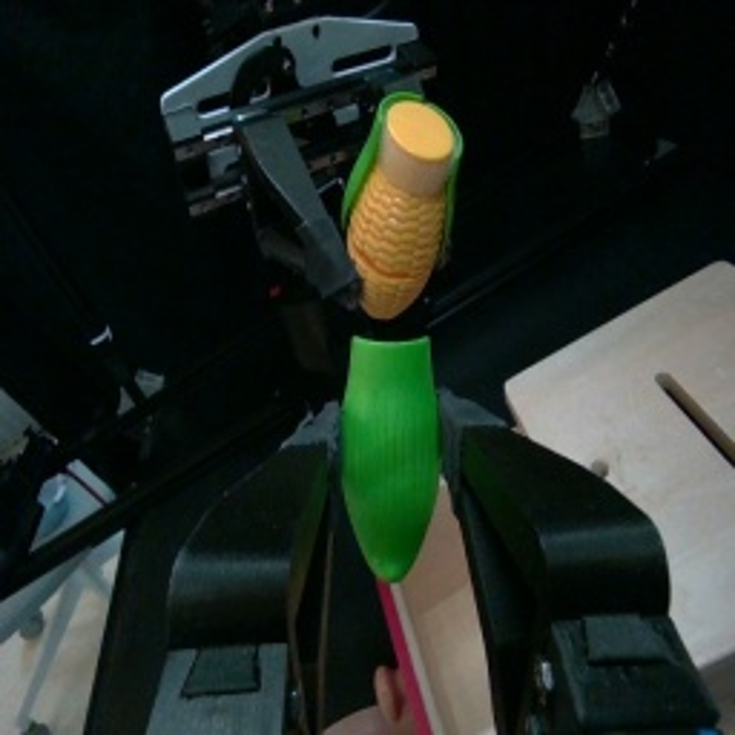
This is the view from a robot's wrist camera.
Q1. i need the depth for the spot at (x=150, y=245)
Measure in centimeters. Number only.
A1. 59.3

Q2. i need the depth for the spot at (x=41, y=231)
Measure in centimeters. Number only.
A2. 55.3

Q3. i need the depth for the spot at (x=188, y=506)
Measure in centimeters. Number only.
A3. 51.4

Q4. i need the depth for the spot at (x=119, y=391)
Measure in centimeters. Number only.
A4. 66.8

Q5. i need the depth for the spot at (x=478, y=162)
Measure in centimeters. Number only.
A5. 62.7

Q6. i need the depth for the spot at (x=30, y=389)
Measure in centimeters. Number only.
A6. 59.1

